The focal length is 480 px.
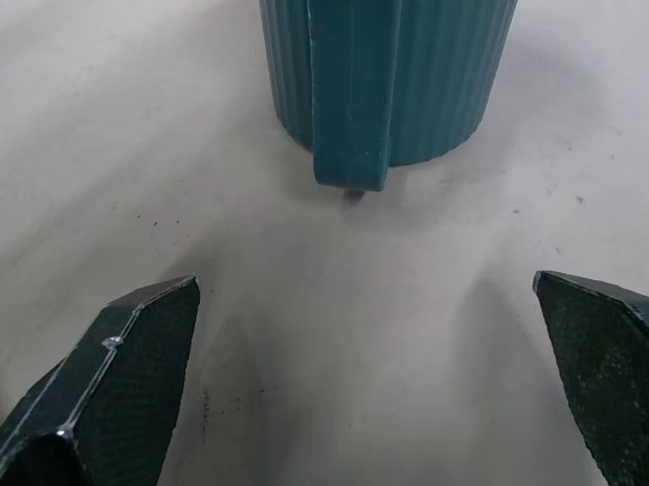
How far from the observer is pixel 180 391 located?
0.082 meters

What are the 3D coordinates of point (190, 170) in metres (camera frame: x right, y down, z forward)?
(-0.041, -0.022, 0.144)

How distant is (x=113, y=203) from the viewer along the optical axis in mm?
135

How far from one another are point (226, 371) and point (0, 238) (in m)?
0.078

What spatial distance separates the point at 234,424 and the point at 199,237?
51 millimetres

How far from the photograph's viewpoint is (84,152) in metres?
0.150

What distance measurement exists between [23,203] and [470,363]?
129mm

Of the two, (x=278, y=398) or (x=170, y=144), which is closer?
(x=278, y=398)

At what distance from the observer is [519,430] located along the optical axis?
0.306 feet

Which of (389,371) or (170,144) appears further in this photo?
(170,144)

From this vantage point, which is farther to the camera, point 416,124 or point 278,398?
point 416,124

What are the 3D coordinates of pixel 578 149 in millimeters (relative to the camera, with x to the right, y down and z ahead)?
(78, -29, 146)

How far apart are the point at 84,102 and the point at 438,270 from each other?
0.137 m

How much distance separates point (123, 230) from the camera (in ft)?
0.423

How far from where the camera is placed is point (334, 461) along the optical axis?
91mm

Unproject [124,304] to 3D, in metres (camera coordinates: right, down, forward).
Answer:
(-0.032, 0.010, 0.075)

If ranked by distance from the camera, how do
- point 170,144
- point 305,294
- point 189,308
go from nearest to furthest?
point 189,308, point 305,294, point 170,144

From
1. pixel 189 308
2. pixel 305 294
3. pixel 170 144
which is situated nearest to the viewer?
pixel 189 308

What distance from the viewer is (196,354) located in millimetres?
105

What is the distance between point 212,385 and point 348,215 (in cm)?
5.6

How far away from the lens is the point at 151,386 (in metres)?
0.074

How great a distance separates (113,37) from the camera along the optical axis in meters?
0.197

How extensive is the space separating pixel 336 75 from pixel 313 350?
0.192 ft
